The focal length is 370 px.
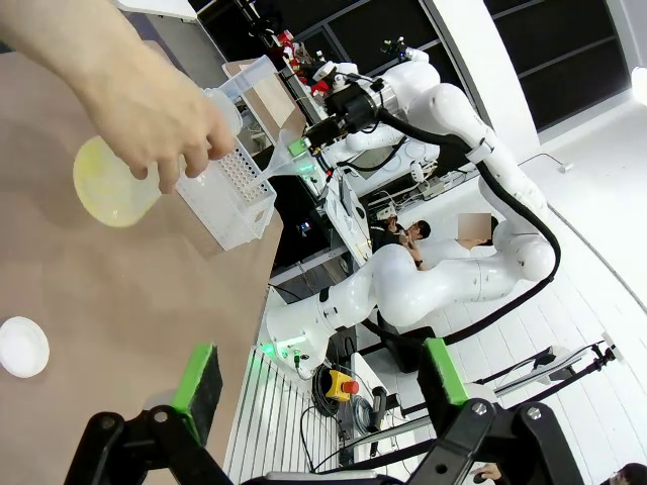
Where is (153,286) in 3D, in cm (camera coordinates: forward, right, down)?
(43.9, -22.0, 4.8)

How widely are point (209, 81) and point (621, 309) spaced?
14.122 feet

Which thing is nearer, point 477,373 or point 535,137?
point 477,373

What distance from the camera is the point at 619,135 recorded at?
10.847 feet

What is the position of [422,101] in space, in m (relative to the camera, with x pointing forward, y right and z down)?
(0.628, 0.187, -0.277)

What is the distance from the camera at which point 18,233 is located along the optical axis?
276mm

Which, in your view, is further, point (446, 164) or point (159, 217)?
point (446, 164)

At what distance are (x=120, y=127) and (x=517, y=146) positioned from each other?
16.948ft

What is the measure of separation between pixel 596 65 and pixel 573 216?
2666 millimetres

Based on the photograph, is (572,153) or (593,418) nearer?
(593,418)

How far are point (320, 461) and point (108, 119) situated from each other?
88.8 centimetres

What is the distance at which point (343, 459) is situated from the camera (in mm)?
918

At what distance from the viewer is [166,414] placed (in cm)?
9.7

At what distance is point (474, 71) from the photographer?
12.773ft

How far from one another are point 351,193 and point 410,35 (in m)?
2.794

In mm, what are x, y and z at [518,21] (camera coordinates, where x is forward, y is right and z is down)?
(3465, 2451, -2855)

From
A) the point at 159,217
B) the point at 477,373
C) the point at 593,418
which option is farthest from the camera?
the point at 477,373

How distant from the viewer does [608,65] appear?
3546 mm

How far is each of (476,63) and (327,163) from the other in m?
3.270

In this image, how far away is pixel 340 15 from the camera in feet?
12.732

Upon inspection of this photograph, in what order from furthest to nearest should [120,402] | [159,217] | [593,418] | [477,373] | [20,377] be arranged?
[477,373]
[593,418]
[159,217]
[120,402]
[20,377]

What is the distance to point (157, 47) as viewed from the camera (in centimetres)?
71.9

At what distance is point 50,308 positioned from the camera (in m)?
0.284
